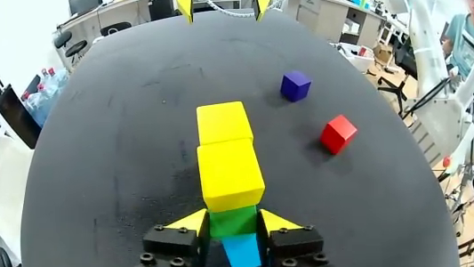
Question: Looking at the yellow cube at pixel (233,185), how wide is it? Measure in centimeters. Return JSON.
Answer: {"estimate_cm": 2.9}

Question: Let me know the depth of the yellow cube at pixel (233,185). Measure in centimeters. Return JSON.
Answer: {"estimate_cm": 8.7}

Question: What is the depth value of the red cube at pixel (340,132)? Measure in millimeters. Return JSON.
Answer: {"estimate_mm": 185}

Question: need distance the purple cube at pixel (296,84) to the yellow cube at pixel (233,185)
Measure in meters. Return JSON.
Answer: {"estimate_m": 0.194}

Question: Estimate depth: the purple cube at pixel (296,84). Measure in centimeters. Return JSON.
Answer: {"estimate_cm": 23.3}

